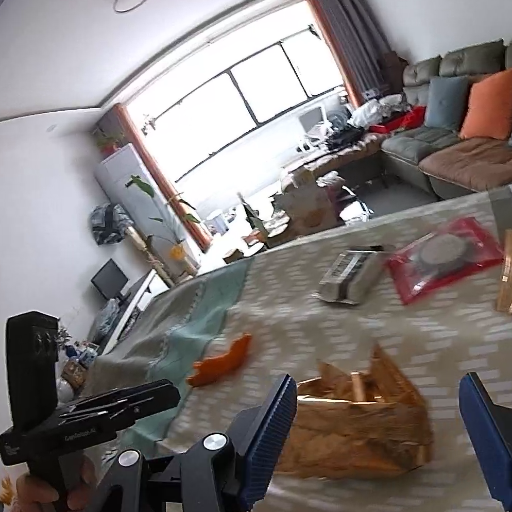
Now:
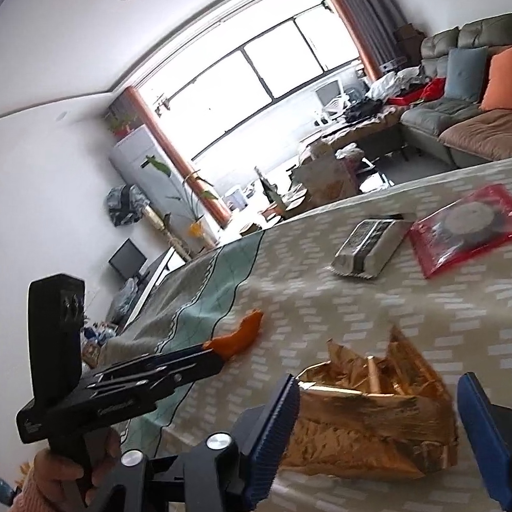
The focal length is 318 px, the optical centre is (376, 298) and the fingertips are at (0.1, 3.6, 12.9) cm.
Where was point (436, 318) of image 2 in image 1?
[412, 338]
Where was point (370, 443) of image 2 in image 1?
[355, 445]
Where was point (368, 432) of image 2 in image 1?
[354, 436]
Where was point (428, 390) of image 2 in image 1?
[406, 399]
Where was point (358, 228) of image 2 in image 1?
[341, 258]
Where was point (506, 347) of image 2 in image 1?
[474, 362]
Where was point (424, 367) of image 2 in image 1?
[402, 380]
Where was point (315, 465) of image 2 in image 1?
[307, 469]
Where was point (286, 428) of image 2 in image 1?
[283, 426]
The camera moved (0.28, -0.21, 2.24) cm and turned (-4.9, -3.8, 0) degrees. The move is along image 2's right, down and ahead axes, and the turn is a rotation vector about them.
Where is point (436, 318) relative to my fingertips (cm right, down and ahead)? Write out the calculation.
In image 1: (412, 338)
Lens distortion: small
With the camera's turn undone = (412, 338) rotated by (4.9, 3.8, 0) degrees = (433, 311)
Parallax in y = 311 - 318 = -7 px, too small to triangulate
Depth by eye ≈ 16.7 cm
Right of the camera = (x - centre x) × depth / focal length = (436 - 376) × 16.7 / 318 = 3.2 cm
Down from the camera = (y - centre y) × depth / focal length = (318 - 298) × 16.7 / 318 = 1.1 cm
From the fingertips = (right, down, depth) - fingertips = (3.2, 1.1, 16.7) - (0.1, 3.6, 12.9) = (3.1, -2.5, 3.8) cm
If I closed now, would that point be between the fingertips? no
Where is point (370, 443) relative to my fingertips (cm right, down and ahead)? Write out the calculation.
In image 1: (355, 445)
Lens distortion: too large to triangulate
Depth by eye ≈ 11.3 cm
Right of the camera ≈ -0.2 cm
Down from the camera ≈ 5.5 cm
From the fingertips = (right, down, depth) - fingertips = (-0.2, 5.5, 11.3) - (0.1, 3.6, 12.9) = (-0.3, 1.9, -1.6) cm
If I closed now, would that point be between the fingertips? maybe
